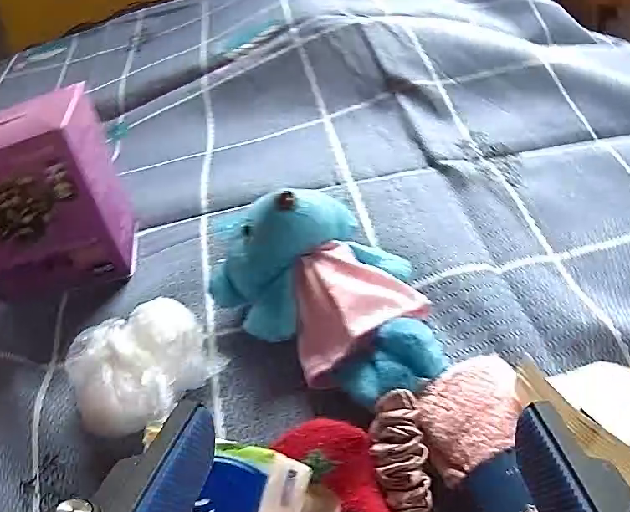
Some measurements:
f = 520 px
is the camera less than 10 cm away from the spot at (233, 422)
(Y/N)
N
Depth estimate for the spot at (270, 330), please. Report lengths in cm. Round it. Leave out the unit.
25
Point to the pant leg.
Pant leg not visible
